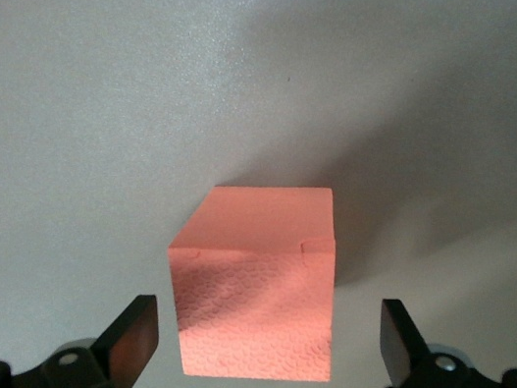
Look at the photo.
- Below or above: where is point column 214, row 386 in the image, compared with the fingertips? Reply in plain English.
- Point column 214, row 386 appears below the fingertips in the image.
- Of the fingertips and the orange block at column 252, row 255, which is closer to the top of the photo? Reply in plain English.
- The orange block at column 252, row 255 is closer to the top edge than the fingertips.
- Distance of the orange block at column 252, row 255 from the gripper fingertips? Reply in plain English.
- The straight-line distance between the gripper tips and the orange block at column 252, row 255 is 46mm.
